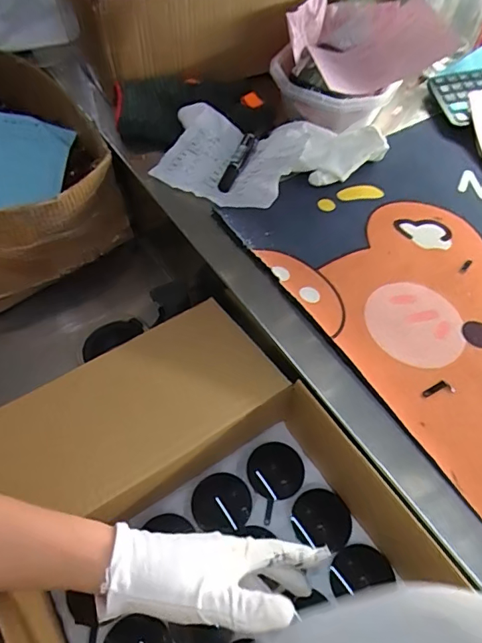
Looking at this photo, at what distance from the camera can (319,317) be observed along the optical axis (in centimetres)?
46.1

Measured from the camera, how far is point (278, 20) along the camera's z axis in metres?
0.692

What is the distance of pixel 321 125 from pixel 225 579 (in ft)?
1.807

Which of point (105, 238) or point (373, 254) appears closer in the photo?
point (373, 254)

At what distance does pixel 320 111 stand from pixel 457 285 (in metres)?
0.290

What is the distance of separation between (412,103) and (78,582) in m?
0.796

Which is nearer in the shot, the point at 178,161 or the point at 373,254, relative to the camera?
the point at 373,254

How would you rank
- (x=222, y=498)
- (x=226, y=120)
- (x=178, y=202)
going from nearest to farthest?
(x=222, y=498), (x=178, y=202), (x=226, y=120)

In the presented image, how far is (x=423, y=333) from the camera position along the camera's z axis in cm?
45.4

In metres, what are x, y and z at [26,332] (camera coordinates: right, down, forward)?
(-0.299, 0.015, 0.655)

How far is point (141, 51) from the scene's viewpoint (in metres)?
0.706

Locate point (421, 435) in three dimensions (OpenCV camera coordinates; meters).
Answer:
(0.151, 0.096, 0.395)

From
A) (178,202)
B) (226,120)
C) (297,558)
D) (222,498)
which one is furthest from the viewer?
(226,120)

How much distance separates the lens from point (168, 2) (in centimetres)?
56.6

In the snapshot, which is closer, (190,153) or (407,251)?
(407,251)

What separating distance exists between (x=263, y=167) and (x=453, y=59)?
1.249 feet

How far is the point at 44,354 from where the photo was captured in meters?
0.684

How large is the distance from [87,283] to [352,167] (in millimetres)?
388

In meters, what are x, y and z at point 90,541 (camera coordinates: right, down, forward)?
(-0.100, 0.146, 0.313)

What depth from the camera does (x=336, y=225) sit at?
542mm

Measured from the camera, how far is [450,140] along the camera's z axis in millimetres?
635

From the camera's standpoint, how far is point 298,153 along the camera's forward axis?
56.9 centimetres

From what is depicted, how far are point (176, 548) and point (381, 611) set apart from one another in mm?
140
